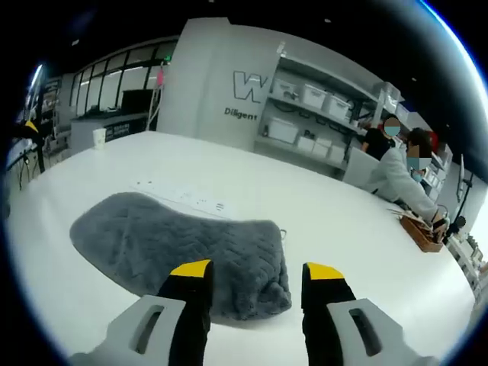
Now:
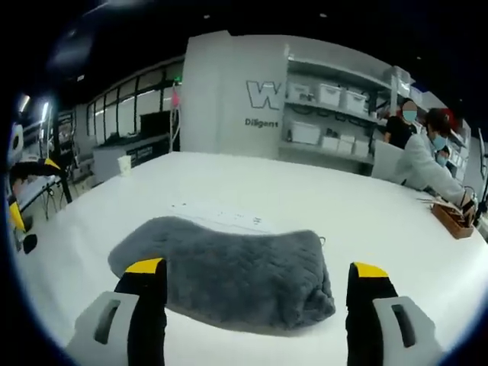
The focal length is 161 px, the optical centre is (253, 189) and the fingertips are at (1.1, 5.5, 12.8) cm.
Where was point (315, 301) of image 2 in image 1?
[270, 294]
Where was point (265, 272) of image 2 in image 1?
[221, 258]
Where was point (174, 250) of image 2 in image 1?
[132, 227]
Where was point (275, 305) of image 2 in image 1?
[229, 293]
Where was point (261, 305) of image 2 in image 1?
[215, 292]
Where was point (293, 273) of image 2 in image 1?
[249, 262]
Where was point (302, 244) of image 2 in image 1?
[262, 234]
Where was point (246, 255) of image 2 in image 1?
[204, 239]
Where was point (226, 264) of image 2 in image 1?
[182, 247]
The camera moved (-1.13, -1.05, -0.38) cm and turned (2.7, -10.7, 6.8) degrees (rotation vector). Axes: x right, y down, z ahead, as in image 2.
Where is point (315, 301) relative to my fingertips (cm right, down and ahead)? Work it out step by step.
Same point in image 1: (270, 294)
Lens distortion: too large to triangulate
Depth ≈ 14.9 cm
Right of the camera ≈ 7.6 cm
Down from the camera ≈ 13.5 cm
From the fingertips = (right, down, depth) - fingertips = (7.6, 13.5, 14.9) - (1.1, 5.5, 12.8) = (6.5, 8.0, 2.1) cm
Between the fingers? no
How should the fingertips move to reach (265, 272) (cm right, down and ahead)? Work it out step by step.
Same point in image 1: (221, 258)
Lens distortion: small
With the camera's turn undone = (221, 258) rotated by (-2.7, 10.7, -6.8) degrees = (260, 268)
Parallax in x = 260 - 265 = -5 px, too small to triangulate
Depth ≈ 19.9 cm
Right of the camera ≈ 1.7 cm
Down from the camera ≈ 11.3 cm
From the fingertips = (right, down, depth) - fingertips = (1.7, 11.3, 19.9) - (1.1, 5.5, 12.8) = (0.6, 5.8, 7.1) cm
Between the fingers? no
